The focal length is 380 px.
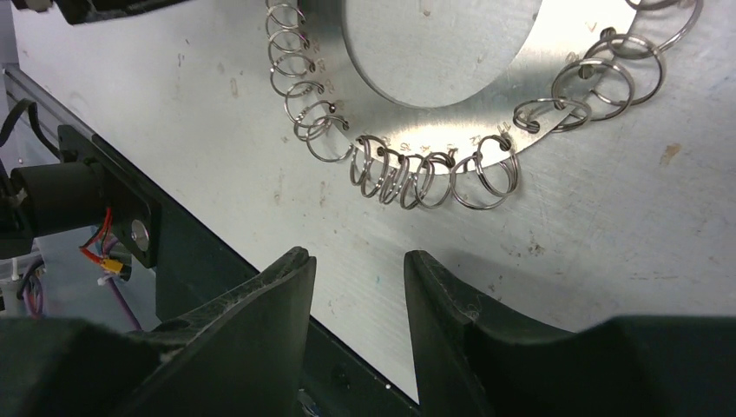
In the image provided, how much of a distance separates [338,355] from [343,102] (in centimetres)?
14.5

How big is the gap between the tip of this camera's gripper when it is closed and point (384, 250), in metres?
0.039

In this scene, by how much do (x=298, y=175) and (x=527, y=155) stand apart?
0.122 metres

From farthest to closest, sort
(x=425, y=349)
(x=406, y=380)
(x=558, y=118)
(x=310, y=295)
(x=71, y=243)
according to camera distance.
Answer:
(x=71, y=243) > (x=406, y=380) > (x=310, y=295) > (x=558, y=118) > (x=425, y=349)

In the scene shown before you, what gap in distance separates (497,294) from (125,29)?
1.089 feet

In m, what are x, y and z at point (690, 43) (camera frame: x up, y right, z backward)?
(0.046, 0.092, -0.105)

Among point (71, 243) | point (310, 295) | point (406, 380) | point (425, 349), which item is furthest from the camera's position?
point (71, 243)

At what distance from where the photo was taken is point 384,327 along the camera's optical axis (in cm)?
19.7

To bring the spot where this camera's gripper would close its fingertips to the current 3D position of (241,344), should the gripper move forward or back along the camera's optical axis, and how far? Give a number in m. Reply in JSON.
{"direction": "back", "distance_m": 0.083}

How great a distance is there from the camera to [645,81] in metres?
0.113

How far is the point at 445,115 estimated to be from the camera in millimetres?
153

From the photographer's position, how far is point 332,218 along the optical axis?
20.3cm

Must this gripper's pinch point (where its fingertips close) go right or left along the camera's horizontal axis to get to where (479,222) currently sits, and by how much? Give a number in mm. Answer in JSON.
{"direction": "right", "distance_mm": 50}

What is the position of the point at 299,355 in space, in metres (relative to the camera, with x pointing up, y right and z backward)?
(-0.050, -0.022, -0.127)

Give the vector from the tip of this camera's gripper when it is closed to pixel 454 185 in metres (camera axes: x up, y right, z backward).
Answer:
(0.028, 0.040, -0.007)

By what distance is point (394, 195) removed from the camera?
0.575ft

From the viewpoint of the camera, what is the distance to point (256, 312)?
0.266 feet

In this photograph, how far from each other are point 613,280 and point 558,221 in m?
0.026

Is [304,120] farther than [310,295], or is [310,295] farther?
[304,120]

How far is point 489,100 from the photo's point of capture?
0.142m

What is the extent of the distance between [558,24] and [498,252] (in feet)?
0.276

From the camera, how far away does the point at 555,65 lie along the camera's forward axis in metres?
0.126

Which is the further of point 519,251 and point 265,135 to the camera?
point 265,135

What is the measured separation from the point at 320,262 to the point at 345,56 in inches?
4.37

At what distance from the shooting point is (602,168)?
0.408ft

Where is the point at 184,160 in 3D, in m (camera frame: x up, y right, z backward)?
(0.036, -0.136, -0.282)
